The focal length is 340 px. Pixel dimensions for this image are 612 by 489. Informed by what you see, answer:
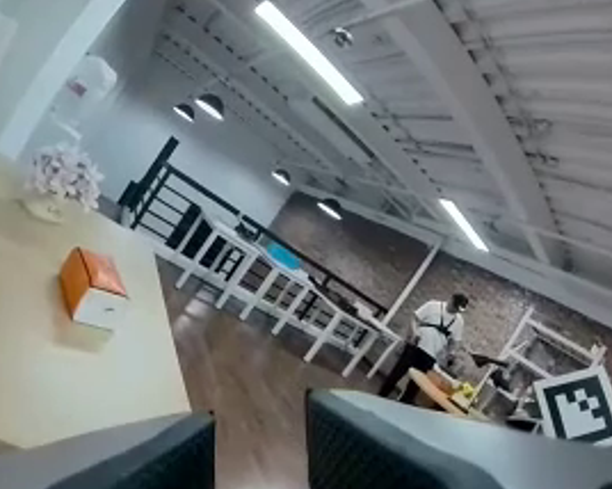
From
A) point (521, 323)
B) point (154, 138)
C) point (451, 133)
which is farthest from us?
point (154, 138)

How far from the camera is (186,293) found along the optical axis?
3331 mm

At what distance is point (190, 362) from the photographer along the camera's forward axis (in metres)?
2.178

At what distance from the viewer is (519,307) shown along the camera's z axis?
4.357 m

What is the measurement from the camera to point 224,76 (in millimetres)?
4439

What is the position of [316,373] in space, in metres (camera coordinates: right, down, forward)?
(0.130, 1.409, 3.667)

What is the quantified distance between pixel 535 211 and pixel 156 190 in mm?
4219

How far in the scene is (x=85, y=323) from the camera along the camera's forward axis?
51.2cm

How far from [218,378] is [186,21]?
4.612 m

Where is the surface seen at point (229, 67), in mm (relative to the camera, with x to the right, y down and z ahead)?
(-1047, -2535, 4470)

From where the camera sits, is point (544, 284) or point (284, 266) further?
point (544, 284)

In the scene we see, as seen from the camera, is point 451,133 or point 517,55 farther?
point 451,133

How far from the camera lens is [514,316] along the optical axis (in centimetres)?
433.4

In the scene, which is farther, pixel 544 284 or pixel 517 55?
pixel 544 284

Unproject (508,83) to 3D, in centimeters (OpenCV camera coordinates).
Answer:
(161.5, -123.5, 240.5)

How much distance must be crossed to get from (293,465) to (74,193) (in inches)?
74.11

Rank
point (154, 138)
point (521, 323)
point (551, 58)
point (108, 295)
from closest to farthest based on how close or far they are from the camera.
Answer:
point (108, 295), point (551, 58), point (521, 323), point (154, 138)

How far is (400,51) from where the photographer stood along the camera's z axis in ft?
9.251

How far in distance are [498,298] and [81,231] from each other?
5026 millimetres

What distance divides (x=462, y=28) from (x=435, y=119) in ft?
4.627

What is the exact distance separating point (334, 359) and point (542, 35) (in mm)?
4091

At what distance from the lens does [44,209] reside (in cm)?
70.8

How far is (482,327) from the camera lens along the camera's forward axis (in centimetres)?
449.9
